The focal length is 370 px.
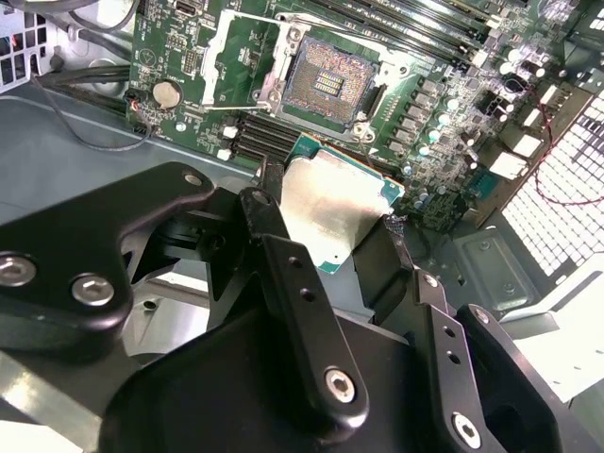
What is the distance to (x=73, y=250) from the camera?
0.218ft

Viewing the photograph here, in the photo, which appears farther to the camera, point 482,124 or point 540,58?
point 482,124

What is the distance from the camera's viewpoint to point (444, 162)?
0.315m

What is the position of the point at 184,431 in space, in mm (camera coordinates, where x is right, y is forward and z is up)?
(-17, 53, -30)

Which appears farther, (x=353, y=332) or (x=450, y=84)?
(x=450, y=84)

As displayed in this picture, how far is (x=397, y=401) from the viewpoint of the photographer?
7.6 cm

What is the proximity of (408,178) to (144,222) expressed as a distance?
0.883 ft

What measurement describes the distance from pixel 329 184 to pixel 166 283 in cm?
23.2

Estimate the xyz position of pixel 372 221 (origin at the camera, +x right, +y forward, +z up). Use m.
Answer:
(0.029, 0.150, 0.001)

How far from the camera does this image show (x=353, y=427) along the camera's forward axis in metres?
0.060

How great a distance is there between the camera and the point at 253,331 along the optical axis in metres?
0.075

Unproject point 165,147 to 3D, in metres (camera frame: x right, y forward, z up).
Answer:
(-0.112, 0.307, 0.063)

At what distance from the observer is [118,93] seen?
12.01 inches

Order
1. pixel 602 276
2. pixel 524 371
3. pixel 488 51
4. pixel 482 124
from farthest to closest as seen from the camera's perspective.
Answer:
pixel 482 124 > pixel 488 51 > pixel 602 276 > pixel 524 371

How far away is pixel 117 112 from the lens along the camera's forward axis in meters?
0.311

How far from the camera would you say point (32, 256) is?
6.2cm

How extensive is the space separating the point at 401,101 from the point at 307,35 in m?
0.086

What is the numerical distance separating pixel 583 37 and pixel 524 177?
9.8 cm

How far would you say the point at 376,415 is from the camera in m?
0.070

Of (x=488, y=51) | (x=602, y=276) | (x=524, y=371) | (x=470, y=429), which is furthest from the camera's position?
(x=488, y=51)

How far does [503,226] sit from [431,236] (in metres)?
0.068

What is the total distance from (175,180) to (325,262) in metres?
0.079
